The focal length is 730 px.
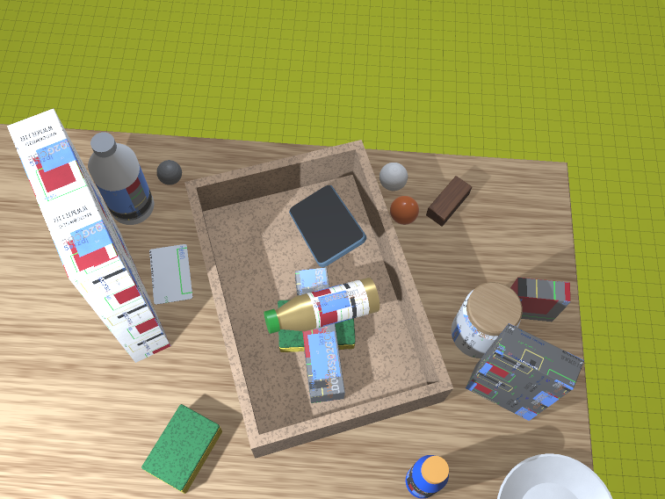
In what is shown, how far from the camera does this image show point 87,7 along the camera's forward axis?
2.08 meters

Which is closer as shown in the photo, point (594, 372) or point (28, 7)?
point (594, 372)

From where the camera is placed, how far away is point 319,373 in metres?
0.95

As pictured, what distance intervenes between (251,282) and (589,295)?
1.03m

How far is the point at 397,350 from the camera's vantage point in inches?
39.58

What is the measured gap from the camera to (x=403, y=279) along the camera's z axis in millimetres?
971

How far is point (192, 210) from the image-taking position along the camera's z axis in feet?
3.29

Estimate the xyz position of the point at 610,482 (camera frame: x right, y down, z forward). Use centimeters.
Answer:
(60.3, 50.7, 158.5)

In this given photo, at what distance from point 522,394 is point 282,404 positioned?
0.31 metres

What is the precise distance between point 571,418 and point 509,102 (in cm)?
120.4

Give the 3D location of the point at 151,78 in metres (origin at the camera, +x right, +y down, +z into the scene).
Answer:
(-0.492, -0.464, 1.987)

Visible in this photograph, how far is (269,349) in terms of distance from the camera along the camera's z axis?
3.284ft

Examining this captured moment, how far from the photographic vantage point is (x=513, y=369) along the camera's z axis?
84.8 cm

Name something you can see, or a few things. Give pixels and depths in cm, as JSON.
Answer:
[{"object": "box", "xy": [321, 345], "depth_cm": 96.5}, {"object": "ball", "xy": [393, 177], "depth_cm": 107.6}, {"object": "block", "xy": [449, 200], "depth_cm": 107.8}]

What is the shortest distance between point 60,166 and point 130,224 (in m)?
0.32

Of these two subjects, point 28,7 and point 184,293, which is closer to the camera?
point 184,293

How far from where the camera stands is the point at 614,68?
6.727 feet

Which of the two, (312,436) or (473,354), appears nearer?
(312,436)
